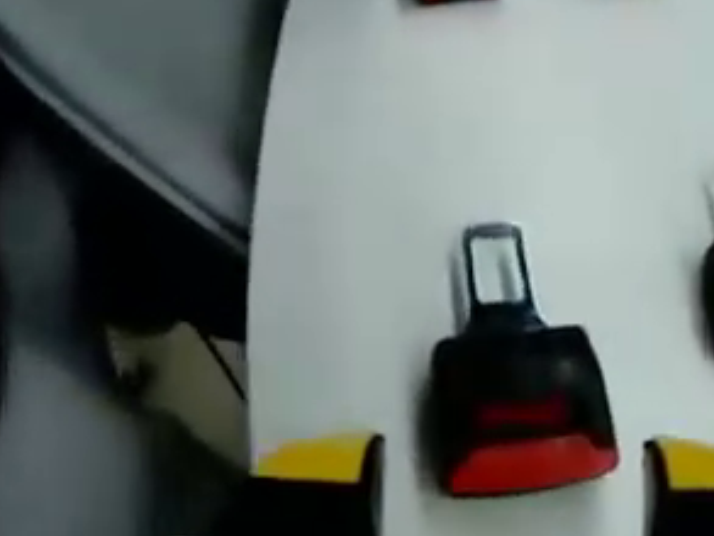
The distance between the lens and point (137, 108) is 7.3 in.
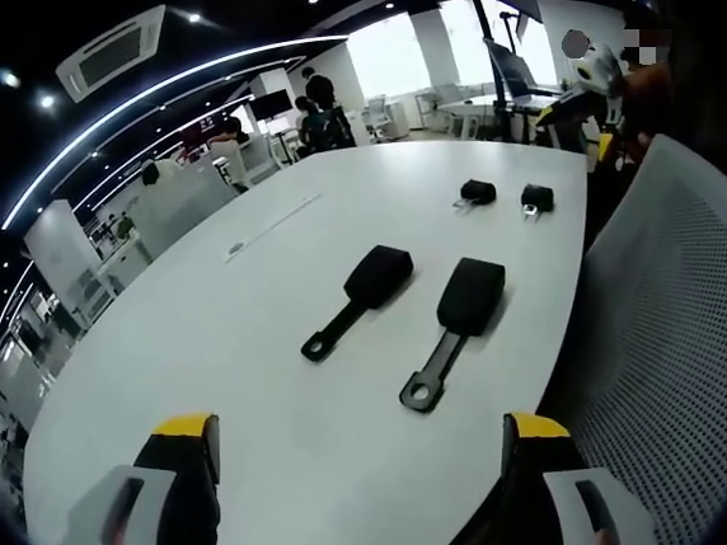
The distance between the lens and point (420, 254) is 13.6 in.
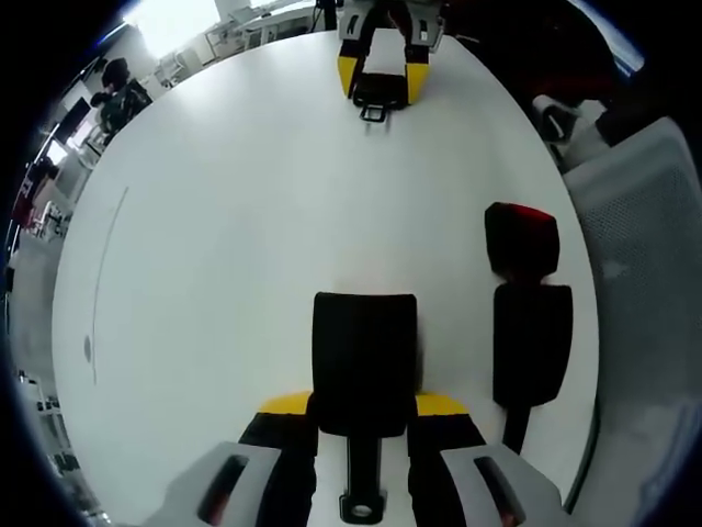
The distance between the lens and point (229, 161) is 7.0 in.
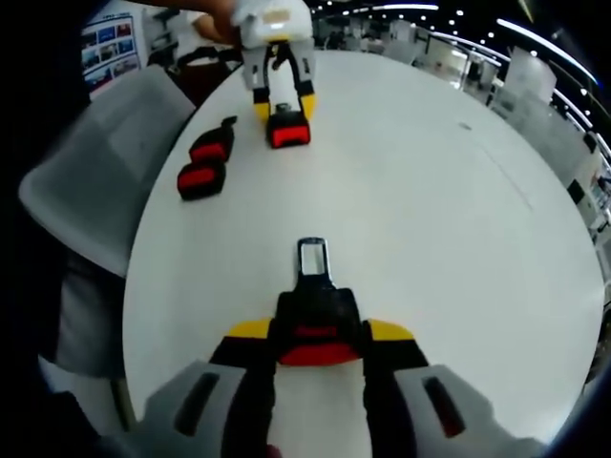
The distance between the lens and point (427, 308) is 5.0 in.
